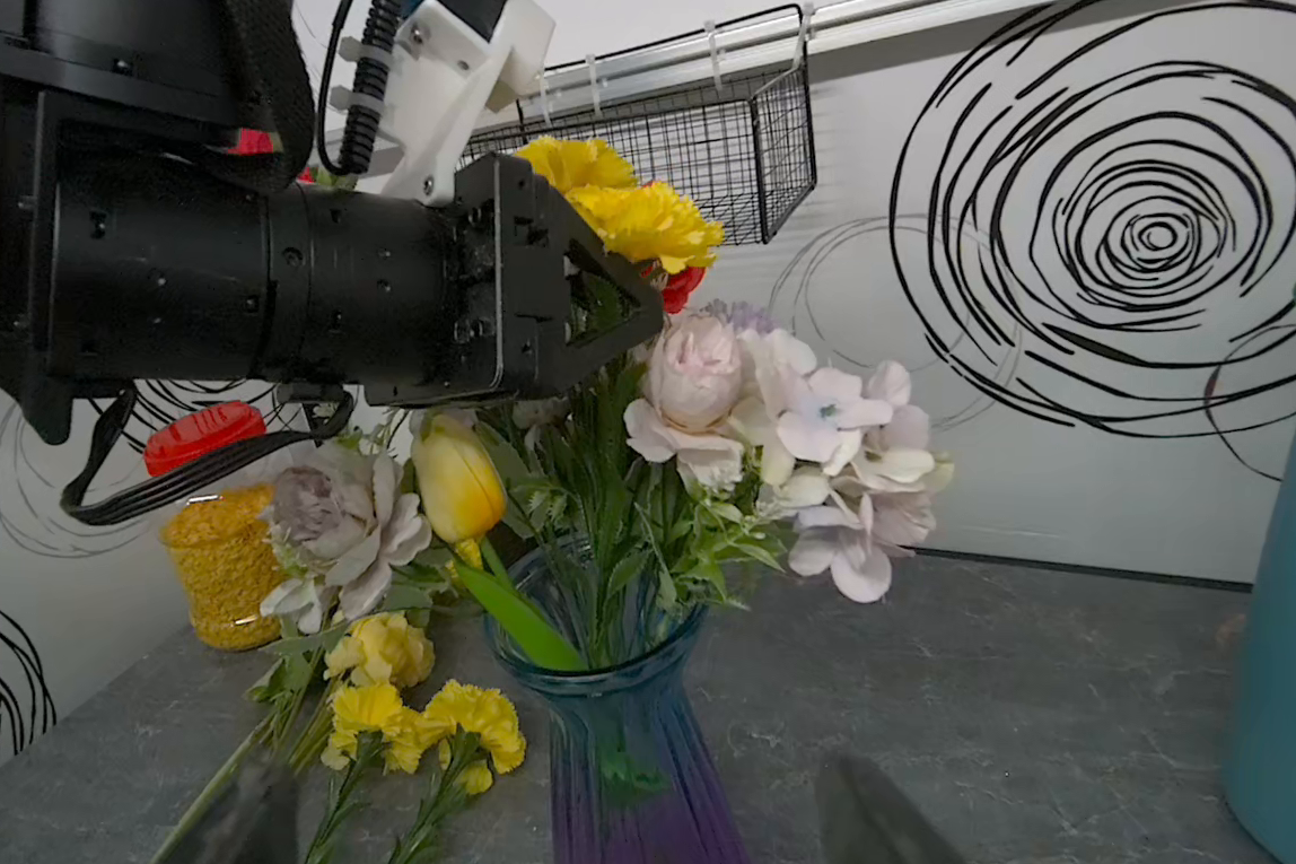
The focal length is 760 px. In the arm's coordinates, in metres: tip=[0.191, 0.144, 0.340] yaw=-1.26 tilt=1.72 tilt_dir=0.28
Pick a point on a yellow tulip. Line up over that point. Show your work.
Yellow tulip: pixel (460, 483)
Where the gripper would land: below the picture
Error right in the picture ≈ -0.048 m
Error up in the picture ≈ 0.184 m
Picture right, in the arm's axes = (cos(yaw), sin(yaw)) = (cos(-1.26), sin(-1.26)) = (0.306, -0.952)
Picture up, in the arm's axes = (-sin(yaw), cos(yaw)) = (0.952, 0.306)
Move = error right × picture right + error up × picture up = -0.048 × (0.306, -0.952) + 0.184 × (0.952, 0.306) = (0.160, 0.102) m
Target = tip + move = (0.191, 0.144) + (0.160, 0.102) = (0.351, 0.246) m
Distance to move = √(0.160² + 0.102²) = 0.190 m
Lined up to begin with (within 0.02 m)? 0.190 ≥ 0.02, so no
